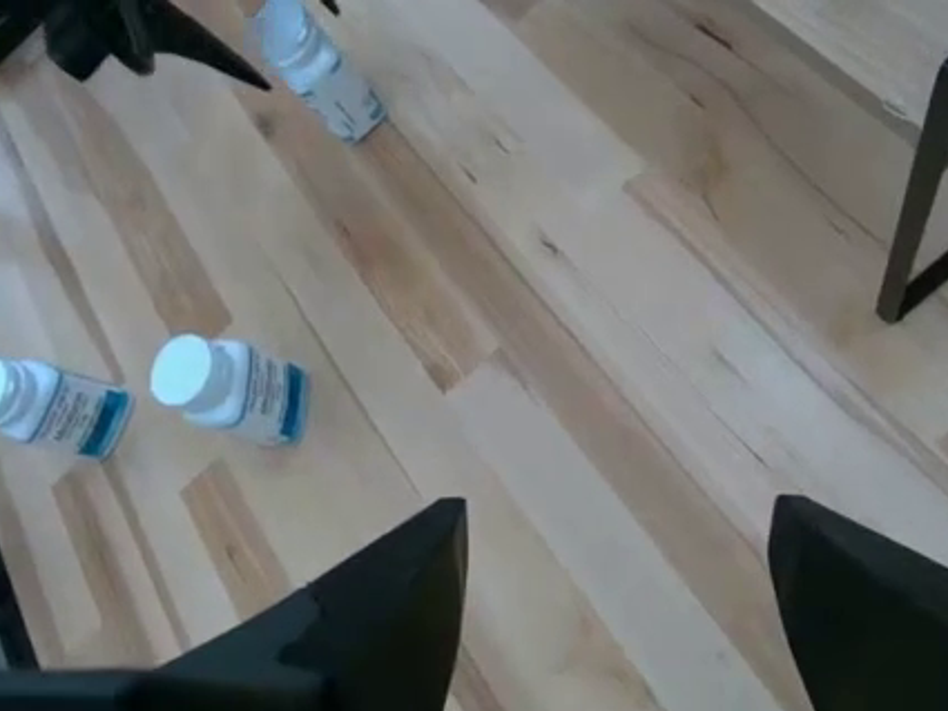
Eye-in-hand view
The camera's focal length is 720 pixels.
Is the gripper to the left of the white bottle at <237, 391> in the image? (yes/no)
No.
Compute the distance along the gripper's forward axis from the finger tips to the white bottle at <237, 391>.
Around 26.9 cm.
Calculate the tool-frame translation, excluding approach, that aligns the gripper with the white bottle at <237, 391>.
Left 18.5 cm and down 7.1 cm.
